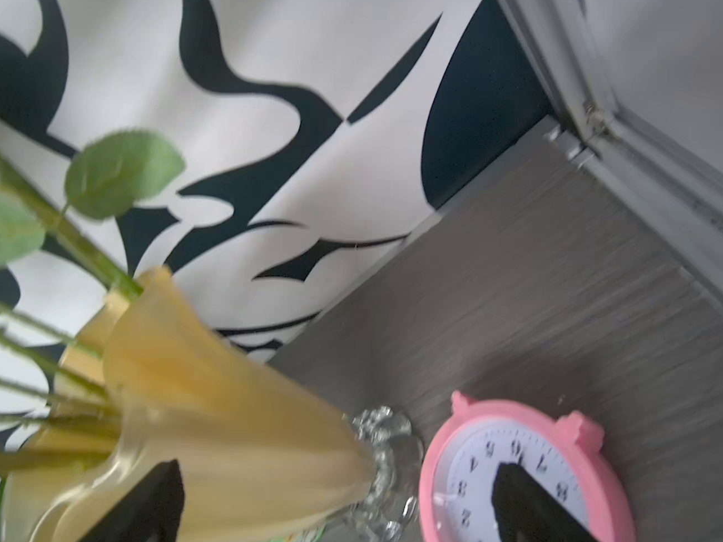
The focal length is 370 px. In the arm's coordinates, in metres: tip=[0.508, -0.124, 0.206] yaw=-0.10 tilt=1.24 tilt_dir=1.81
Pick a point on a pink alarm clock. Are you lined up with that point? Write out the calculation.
Pink alarm clock: at (492, 432)
Going straight down, the gripper lands at: (590, 530)
Error right in the picture: about -0.031 m
Error up in the picture: about 0.046 m
Picture right, in the arm's axes = (cos(yaw), sin(yaw)) = (cos(-0.10), sin(-0.10)) = (0.995, -0.100)
Picture up, in the arm's axes = (-sin(yaw), cos(yaw)) = (0.100, 0.995)
Move = error right * picture right + error up * picture up = -0.031 * (0.995, -0.100) + 0.046 * (0.100, 0.995) = (-0.026, 0.049) m
Target = tip + move = (0.508, -0.124) + (-0.026, 0.049) = (0.482, -0.075) m
Length of the move = sqrt((-0.026)^2 + 0.049^2) = 0.055 m
Lined up (within 0.02 m)? 0.055 >= 0.02, so no
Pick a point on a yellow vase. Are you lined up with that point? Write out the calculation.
Yellow vase: at (266, 448)
Going straight down, the gripper lands at: (590, 530)
Error right in the picture: about -0.097 m
Error up in the picture: about 0.026 m
Picture right, in the arm's axes = (cos(yaw), sin(yaw)) = (cos(-0.10), sin(-0.10)) = (0.995, -0.100)
Picture up, in the arm's axes = (-sin(yaw), cos(yaw)) = (0.100, 0.995)
Move = error right * picture right + error up * picture up = -0.097 * (0.995, -0.100) + 0.026 * (0.100, 0.995) = (-0.094, 0.036) m
Target = tip + move = (0.508, -0.124) + (-0.094, 0.036) = (0.414, -0.088) m
Length of the move = sqrt((-0.094)^2 + 0.036^2) = 0.101 m
Lined up (within 0.02 m)? 0.101 >= 0.02, so no
